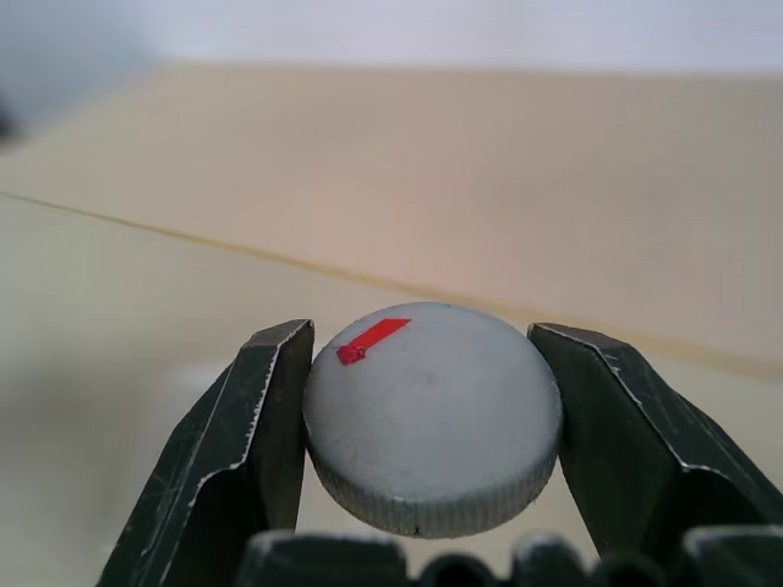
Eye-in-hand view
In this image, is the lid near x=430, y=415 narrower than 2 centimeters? no
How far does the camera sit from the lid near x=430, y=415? 7.8 centimeters
